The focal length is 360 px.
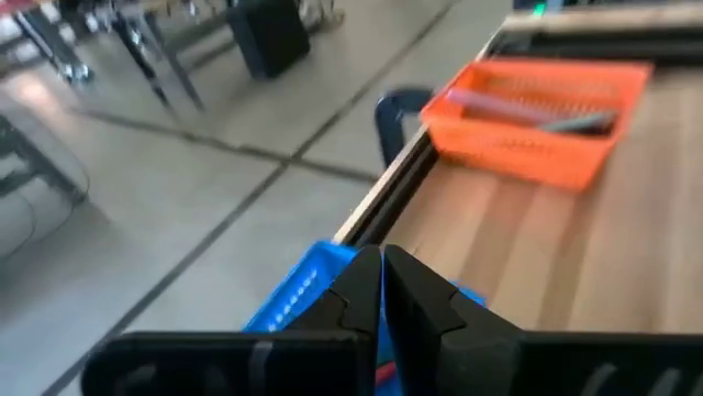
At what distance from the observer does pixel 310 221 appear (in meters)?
1.60

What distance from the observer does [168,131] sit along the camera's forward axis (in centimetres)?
278.7

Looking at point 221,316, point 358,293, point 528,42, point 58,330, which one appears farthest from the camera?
point 58,330

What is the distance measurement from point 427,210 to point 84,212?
2592mm

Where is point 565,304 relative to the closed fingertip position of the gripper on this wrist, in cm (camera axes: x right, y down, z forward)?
(12.3, 4.6, 11.2)

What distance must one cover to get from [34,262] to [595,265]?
261.8cm

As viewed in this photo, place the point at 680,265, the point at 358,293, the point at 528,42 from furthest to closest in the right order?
the point at 528,42
the point at 680,265
the point at 358,293

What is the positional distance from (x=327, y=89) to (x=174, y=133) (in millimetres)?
1236

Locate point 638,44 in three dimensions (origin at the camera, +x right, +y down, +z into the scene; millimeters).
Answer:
(313, -172, 387)

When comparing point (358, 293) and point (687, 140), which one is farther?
point (687, 140)

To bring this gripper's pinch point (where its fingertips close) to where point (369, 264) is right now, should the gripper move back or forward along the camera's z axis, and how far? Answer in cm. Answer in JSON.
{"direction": "back", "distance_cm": 2.1}

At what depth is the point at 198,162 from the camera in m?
2.29

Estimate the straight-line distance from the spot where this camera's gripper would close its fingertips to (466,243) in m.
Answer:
0.18

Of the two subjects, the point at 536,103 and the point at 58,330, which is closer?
the point at 536,103

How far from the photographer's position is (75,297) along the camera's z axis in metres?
1.66

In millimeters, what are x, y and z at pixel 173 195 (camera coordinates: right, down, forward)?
(-1063, -33, 2080)

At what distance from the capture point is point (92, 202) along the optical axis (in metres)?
2.27

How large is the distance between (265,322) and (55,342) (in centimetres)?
183.2

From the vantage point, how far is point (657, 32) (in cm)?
38.7

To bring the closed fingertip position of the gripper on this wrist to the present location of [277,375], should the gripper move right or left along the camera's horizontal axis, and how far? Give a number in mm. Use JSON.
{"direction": "left", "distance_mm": 18}

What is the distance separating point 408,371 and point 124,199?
2.57 meters

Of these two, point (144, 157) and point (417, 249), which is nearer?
point (417, 249)

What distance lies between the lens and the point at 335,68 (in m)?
2.81

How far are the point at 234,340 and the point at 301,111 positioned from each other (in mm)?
2486

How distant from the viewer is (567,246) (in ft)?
0.82

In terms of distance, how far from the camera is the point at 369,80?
2.49m

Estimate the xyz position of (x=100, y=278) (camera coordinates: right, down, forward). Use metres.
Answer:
(-1.229, 0.377, 1.707)
